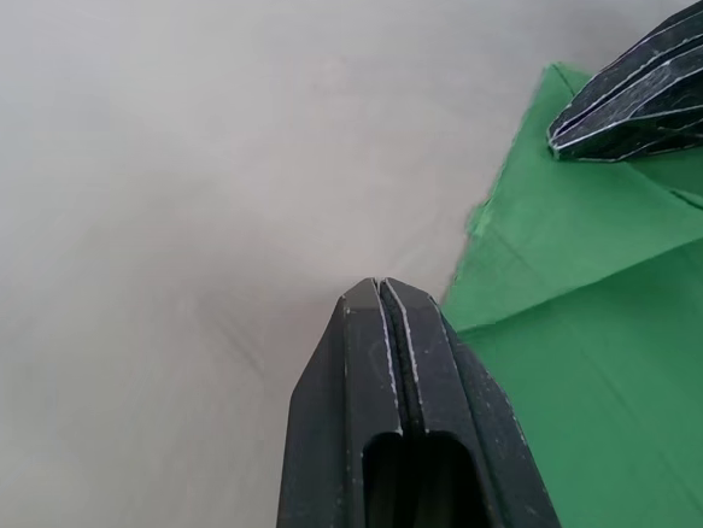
Measured from the camera, the spot at pixel (241,248) is 10.0 centimetres away.
Looking through the camera, the spot at pixel (431,400) is about 6.2 centimetres away.
The actual distance between the spot at pixel (241,248) and the spot at pixel (431,400) is close to 5.5 centimetres.
